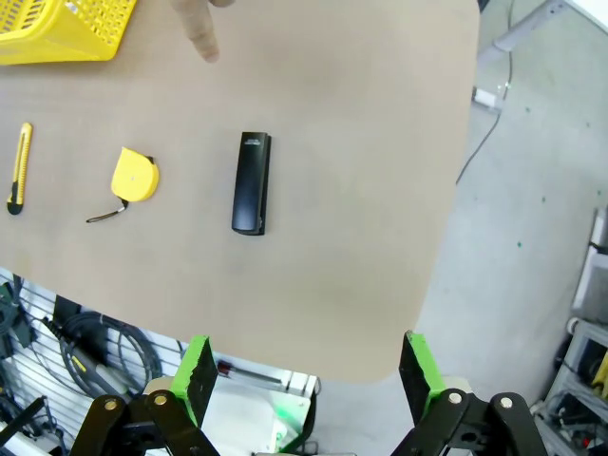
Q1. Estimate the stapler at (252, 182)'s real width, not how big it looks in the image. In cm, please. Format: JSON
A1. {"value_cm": 3.4}

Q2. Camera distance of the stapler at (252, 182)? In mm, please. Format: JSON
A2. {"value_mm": 362}

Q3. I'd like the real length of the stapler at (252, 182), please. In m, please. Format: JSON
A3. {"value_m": 0.112}

